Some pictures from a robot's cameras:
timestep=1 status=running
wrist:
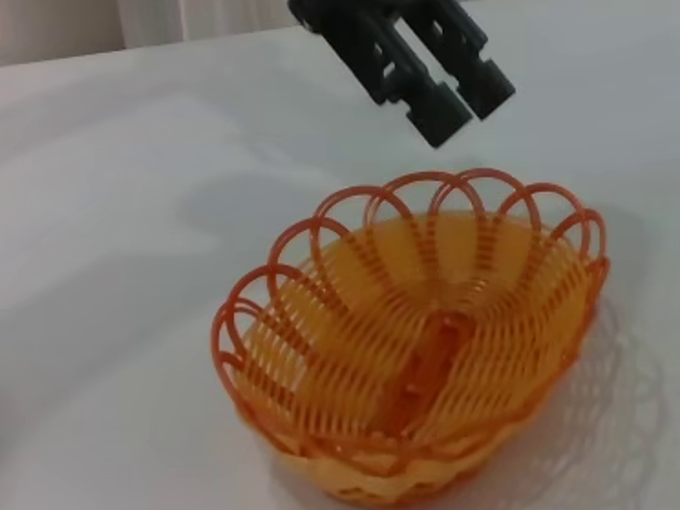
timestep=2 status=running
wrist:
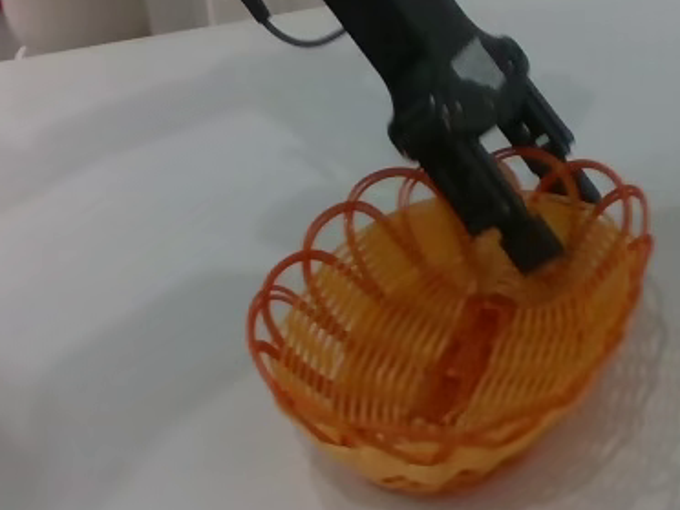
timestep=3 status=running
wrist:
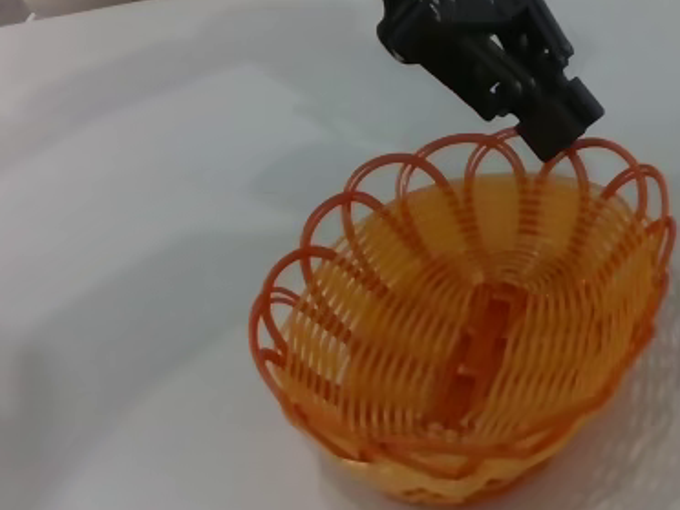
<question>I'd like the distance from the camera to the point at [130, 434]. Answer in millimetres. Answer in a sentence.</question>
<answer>It's roughly 405 mm from the lens.</answer>
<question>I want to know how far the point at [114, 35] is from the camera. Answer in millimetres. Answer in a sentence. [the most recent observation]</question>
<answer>The depth is 735 mm.</answer>
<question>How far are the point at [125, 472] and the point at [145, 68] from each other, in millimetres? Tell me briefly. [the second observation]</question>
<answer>Around 381 mm.</answer>
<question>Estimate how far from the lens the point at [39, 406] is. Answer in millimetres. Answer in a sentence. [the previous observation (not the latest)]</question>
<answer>The depth is 403 mm.</answer>
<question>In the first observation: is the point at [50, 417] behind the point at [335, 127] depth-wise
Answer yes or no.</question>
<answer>no</answer>
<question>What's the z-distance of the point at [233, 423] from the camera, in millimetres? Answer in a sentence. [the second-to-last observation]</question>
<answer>I'd estimate 382 mm.</answer>
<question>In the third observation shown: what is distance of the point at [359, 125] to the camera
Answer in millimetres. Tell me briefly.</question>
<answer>Depth: 586 mm.</answer>
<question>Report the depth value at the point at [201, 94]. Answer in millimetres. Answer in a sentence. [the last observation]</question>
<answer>I'd say 644 mm.</answer>
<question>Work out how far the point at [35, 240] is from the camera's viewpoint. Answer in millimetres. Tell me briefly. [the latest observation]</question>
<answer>About 529 mm from the camera.</answer>
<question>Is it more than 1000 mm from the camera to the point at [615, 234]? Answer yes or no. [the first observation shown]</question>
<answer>no</answer>
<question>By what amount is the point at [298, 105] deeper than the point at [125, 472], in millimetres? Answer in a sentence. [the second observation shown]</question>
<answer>The point at [298, 105] is 258 mm farther back.</answer>
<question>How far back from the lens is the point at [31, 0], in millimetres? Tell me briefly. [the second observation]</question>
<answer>1893 mm or so.</answer>
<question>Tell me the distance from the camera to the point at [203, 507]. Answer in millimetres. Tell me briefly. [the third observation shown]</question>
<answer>Roughly 370 mm.</answer>
